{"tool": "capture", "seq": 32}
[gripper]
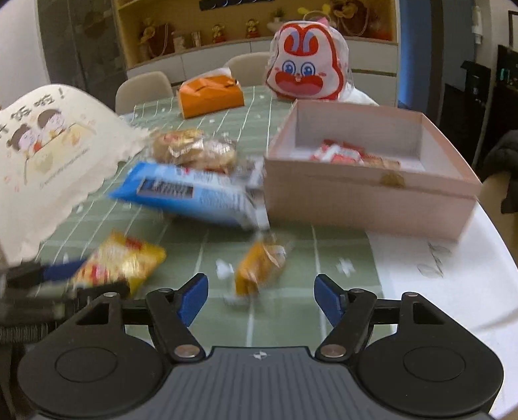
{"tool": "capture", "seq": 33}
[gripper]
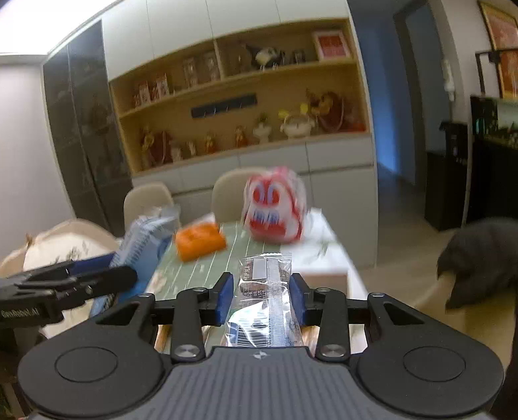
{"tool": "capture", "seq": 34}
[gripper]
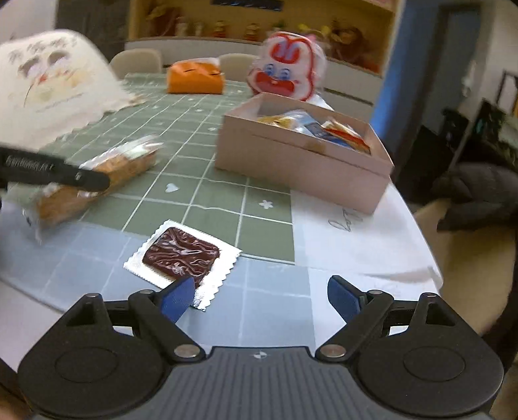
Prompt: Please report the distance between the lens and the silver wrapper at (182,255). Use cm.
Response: The silver wrapper at (182,255) is at a depth of 17.8 cm.

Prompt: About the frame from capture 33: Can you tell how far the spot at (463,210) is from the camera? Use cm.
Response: The photo places the spot at (463,210) at a depth of 174.9 cm.

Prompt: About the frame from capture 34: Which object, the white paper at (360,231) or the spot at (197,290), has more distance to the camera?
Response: Of the white paper at (360,231) and the spot at (197,290), the one with the larger depth is the white paper at (360,231).

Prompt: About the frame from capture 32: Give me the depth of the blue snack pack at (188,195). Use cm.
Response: The camera is separated from the blue snack pack at (188,195) by 20.9 cm.

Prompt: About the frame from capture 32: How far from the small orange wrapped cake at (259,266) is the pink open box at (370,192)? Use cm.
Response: The estimated distance from the small orange wrapped cake at (259,266) to the pink open box at (370,192) is 10.8 cm.

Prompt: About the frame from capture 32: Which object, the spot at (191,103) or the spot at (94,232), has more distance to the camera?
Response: Out of the spot at (191,103) and the spot at (94,232), the one further from the camera is the spot at (191,103).

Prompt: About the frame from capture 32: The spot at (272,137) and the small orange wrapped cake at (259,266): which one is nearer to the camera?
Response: Weighing the spot at (272,137) against the small orange wrapped cake at (259,266) for camera distance, the nearer is the small orange wrapped cake at (259,266).

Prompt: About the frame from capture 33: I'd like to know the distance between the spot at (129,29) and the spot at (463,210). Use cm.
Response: The spot at (463,210) lies at a distance from the spot at (129,29) of about 315.4 cm.

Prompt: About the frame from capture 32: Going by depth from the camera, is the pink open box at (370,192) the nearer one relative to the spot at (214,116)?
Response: Yes

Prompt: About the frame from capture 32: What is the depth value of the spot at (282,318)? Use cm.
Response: The camera sees the spot at (282,318) at a depth of 15.8 cm.

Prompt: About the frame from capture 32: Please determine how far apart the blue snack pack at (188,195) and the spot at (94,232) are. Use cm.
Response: Measured point to point, the blue snack pack at (188,195) and the spot at (94,232) are 15.1 cm apart.

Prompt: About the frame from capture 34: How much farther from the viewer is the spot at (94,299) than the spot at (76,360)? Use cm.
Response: The depth gap between the spot at (76,360) and the farther spot at (94,299) is 3.4 cm.

